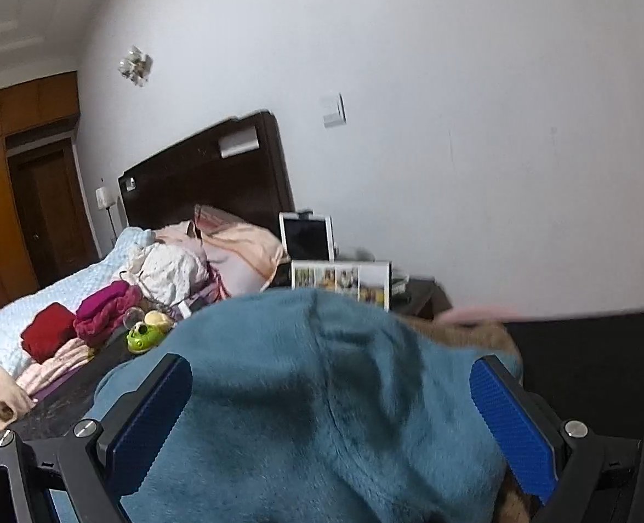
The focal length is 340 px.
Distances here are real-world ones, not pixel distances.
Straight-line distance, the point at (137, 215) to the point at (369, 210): 1862 mm.
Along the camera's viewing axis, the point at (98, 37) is 1998 mm out.
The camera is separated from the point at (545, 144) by 671 mm.
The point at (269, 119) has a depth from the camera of 1154 mm.
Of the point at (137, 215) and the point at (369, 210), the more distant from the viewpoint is the point at (137, 215).
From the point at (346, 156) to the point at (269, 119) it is 344 mm.
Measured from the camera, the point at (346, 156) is 1047 mm away.
